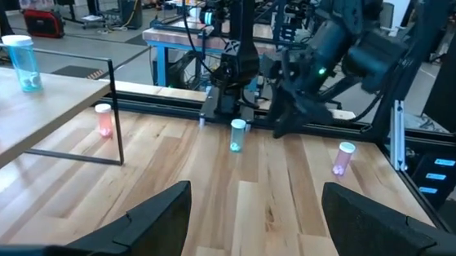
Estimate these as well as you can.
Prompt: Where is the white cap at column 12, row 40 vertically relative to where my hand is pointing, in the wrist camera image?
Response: Up: 2.8 inches.

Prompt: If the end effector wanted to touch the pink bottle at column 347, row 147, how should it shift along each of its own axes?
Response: Right: 7.4 inches, down: 4.1 inches, forward: 13.9 inches.

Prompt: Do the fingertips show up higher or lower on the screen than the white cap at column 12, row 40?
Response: Lower.

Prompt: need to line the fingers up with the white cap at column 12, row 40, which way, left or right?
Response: Left.

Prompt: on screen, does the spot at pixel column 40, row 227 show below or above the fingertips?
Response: Below.

